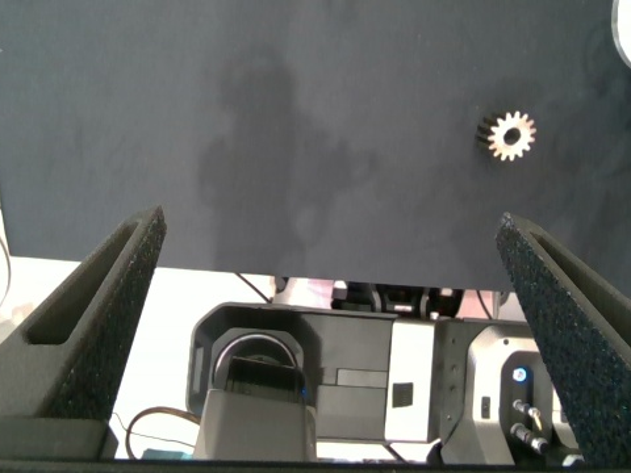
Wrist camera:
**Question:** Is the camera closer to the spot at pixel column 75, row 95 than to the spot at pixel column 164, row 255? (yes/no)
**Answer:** Yes.

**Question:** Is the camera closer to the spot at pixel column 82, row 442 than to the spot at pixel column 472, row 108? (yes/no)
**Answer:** Yes.

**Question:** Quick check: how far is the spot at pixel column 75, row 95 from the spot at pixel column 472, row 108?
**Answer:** 0.345 m.

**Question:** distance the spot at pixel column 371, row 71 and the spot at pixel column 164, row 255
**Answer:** 0.256 m.

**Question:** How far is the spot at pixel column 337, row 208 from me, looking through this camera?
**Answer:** 0.410 m.

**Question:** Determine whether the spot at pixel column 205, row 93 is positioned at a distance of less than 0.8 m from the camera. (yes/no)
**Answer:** Yes.

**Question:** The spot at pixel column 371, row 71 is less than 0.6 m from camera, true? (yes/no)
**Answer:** Yes.

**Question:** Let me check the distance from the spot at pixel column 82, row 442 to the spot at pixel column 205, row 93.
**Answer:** 0.341 m.

